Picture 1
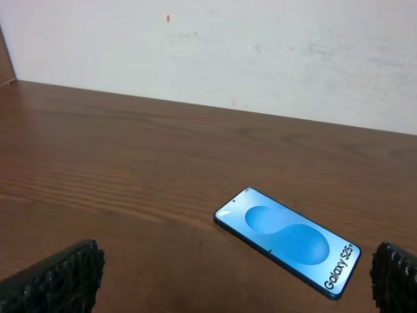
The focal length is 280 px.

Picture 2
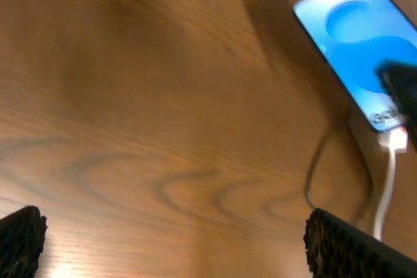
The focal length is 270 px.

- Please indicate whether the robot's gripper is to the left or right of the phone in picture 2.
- Left
